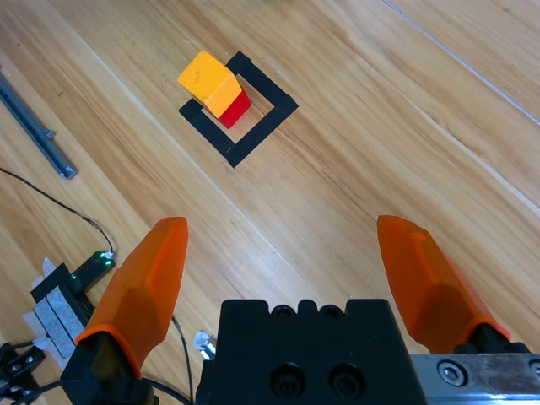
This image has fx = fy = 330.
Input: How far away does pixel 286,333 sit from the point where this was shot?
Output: It's roughly 7.4 centimetres from the lens.
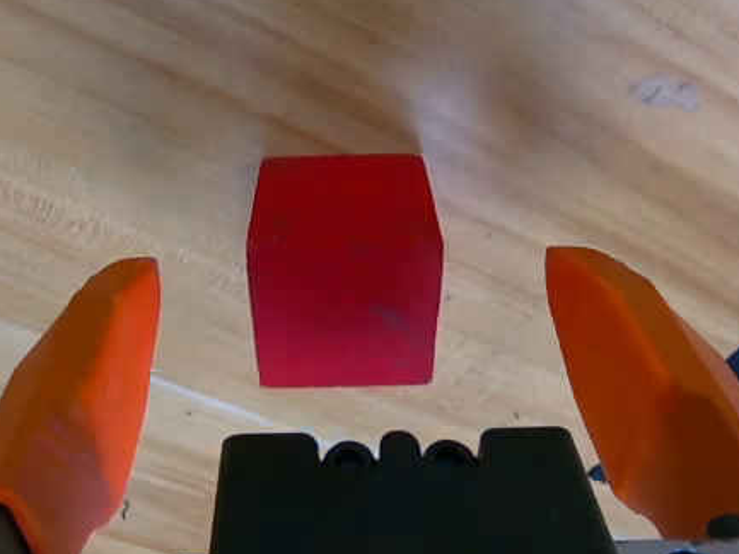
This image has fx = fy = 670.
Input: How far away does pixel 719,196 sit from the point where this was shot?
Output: It's roughly 17.9 centimetres from the lens.
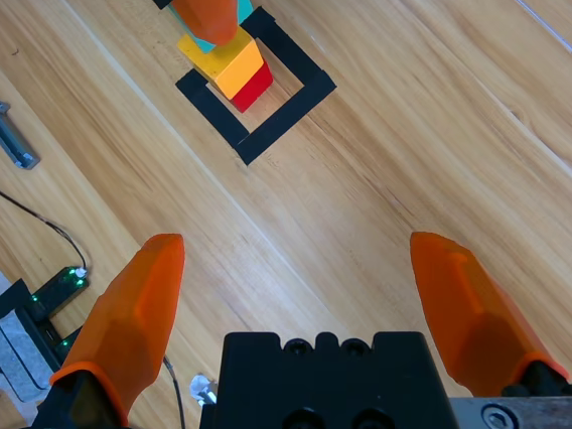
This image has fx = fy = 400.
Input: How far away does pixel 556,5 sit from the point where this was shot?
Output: It's roughly 32.3 centimetres from the lens.
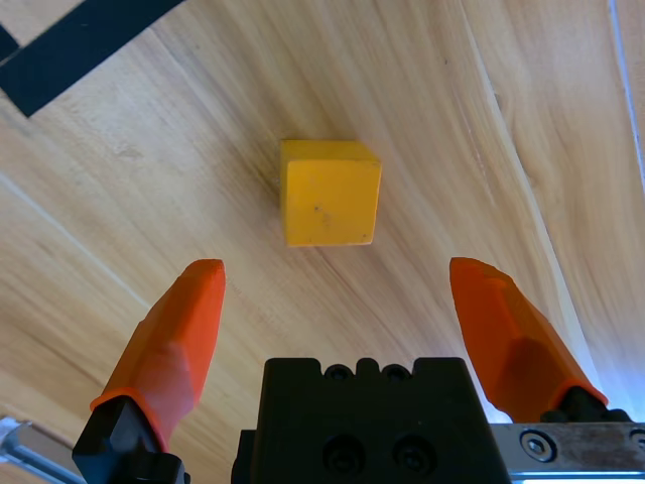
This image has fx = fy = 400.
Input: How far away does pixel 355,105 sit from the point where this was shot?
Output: It's roughly 19.2 centimetres from the lens.
